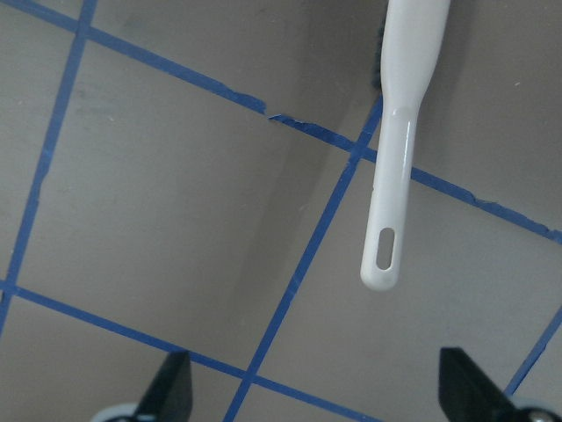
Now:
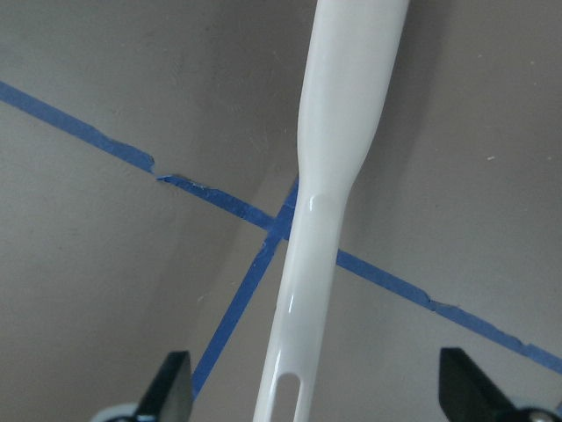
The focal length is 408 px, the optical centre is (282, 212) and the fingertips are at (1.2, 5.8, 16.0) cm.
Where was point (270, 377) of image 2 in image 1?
[373, 232]
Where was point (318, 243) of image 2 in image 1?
[400, 142]
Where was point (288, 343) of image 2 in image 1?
[386, 209]
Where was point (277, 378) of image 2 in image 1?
[379, 231]
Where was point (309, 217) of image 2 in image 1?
[394, 124]
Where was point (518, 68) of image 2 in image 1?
[535, 12]
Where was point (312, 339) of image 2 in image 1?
[400, 207]
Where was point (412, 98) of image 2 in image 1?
[456, 42]
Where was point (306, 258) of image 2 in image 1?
[393, 154]
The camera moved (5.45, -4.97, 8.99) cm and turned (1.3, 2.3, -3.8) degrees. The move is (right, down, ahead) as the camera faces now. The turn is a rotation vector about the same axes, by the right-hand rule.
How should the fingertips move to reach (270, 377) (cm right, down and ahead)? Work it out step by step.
Match in image 1: (373, 232)
Lens distortion: small
Corrected for the turn = (373, 232) rotated by (-1.3, -2.3, 3.8) degrees = (354, 246)
Parallax in y = 246 - 377 = -131 px
Pixels from centre = 246 - 212 = 34 px
Depth = (focal length × move down - pixels from centre × move ahead) / parallax = (408 × (-4.97) - 34 × 8.99) / (-131) = (-2027.76 - 305.66) / (-131) = -2333.42 / (-131) = 17.8 cm
Right of the camera = (x - centre x) × depth / focal length = (270 - 282) × 17.8 / 408 = -0.5 cm
Down from the camera = (y - centre y) × depth / focal length = (377 - 212) × 17.8 / 408 = 7.2 cm
From the fingertips = (right, down, depth) - fingertips = (-0.5, 7.2, 17.8) - (1.2, 5.8, 16.0) = (-1.7, 1.4, 1.8) cm
If I closed now, would that point be between the fingertips? no
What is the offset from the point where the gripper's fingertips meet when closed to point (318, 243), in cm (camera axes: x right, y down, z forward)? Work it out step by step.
Match in image 1: (400, 142)
Lens distortion: small
Corrected for the turn = (400, 142) rotated by (-1.3, -2.3, 3.8) degrees = (386, 160)
Parallax in y = 160 - 243 = -83 px
Pixels from centre = 160 - 212 = -52 px
Depth = (focal length × move down - pixels from centre × move ahead) / parallax = (408 × (-4.97) - (-52) × 8.99) / (-83) = (-2027.76 - (-467.48)) / (-83) = -1560.28 / (-83) = 18.8 cm
Right of the camera = (x - centre x) × depth / focal length = (318 - 282) × 18.8 / 408 = 1.7 cm
Down from the camera = (y - centre y) × depth / focal length = (243 - 212) × 18.8 / 408 = 1.4 cm
From the fingertips = (right, down, depth) - fingertips = (1.7, 1.4, 18.8) - (1.2, 5.8, 16.0) = (0.5, -4.4, 2.8) cm
If I closed now, would that point be between the fingertips? no
